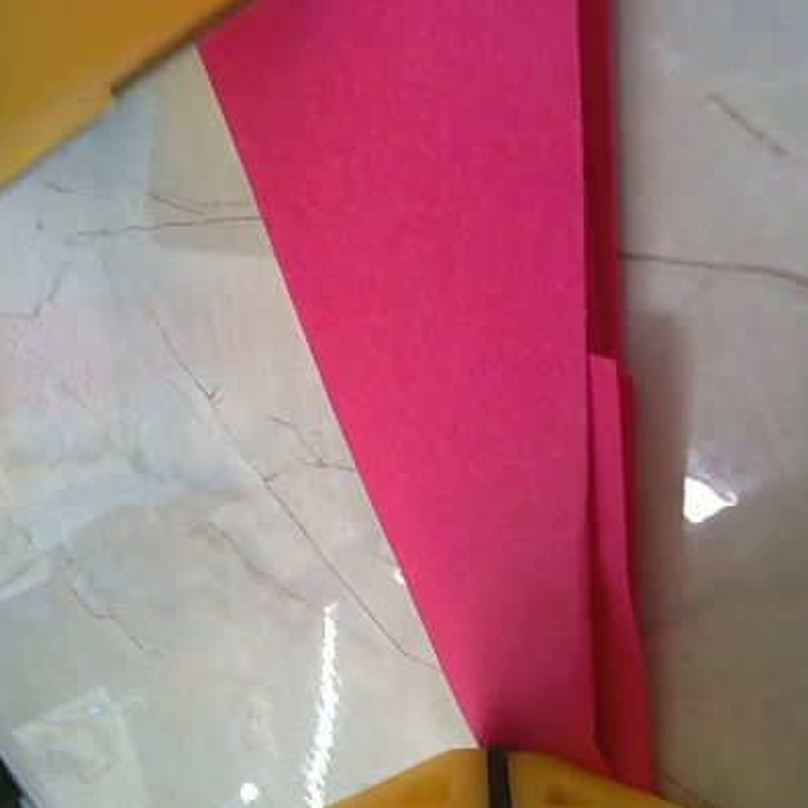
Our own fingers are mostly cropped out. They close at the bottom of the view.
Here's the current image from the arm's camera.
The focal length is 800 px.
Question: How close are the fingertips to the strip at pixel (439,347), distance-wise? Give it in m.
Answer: 0.052

